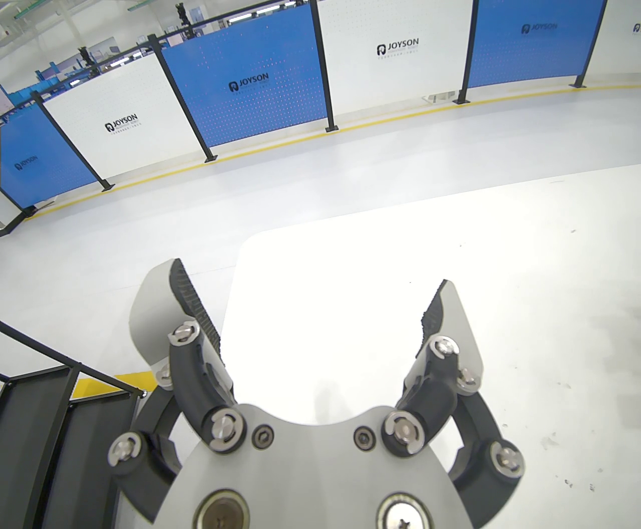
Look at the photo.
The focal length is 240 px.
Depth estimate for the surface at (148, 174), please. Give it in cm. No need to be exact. 283 cm.
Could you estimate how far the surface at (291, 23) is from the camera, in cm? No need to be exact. 189 cm.
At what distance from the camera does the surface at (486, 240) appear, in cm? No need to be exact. 37 cm.
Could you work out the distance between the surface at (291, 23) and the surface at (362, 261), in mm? 2566 mm.
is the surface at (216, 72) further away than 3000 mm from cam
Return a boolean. False
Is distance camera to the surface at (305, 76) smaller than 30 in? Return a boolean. False
